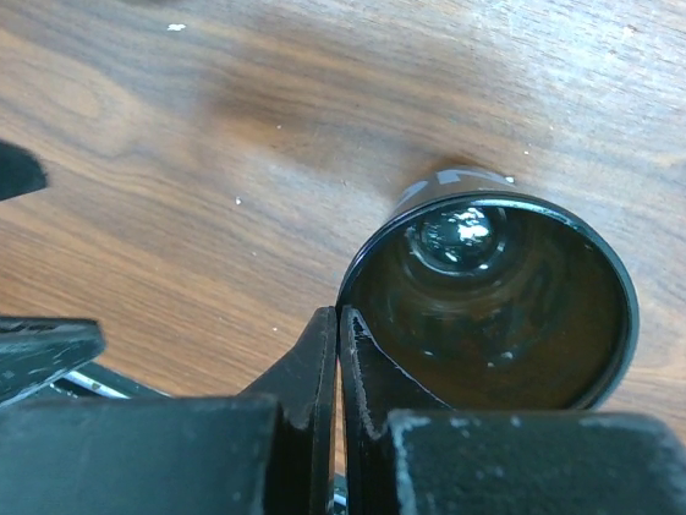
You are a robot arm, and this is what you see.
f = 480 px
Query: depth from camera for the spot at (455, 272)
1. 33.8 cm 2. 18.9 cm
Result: 2
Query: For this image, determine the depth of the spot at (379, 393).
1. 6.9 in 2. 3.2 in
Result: 2
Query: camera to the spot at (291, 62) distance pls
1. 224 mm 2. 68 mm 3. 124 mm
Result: 1
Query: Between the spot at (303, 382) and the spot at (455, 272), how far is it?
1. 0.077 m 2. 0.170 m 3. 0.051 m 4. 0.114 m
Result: 4
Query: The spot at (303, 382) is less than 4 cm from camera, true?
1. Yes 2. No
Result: 2
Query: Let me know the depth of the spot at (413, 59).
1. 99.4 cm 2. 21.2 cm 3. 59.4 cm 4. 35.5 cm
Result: 2
